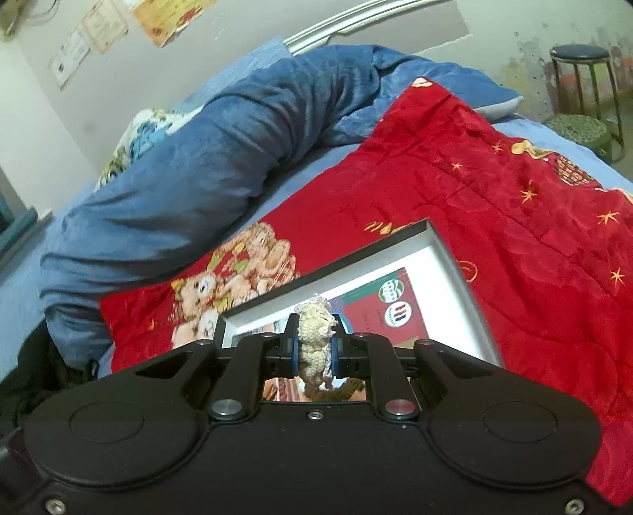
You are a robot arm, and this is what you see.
Point (169, 296) — depth, in cm? No need to be exact. Number only. -> 61
quick q: point (296, 213) under 100cm from the cam? -> Yep
Which one is less deep in the scene, point (137, 253) or point (265, 173)? -> point (137, 253)
Which one is less deep in the scene, point (363, 77) or point (122, 170)? -> point (363, 77)
At what distance from the camera does point (107, 57) appear, in cm? No need to be exact. Number only. -> 85
Estimate how far point (296, 213) lies from point (265, 173) in the physical scene. [cm] No need to be exact. Number only. -> 21
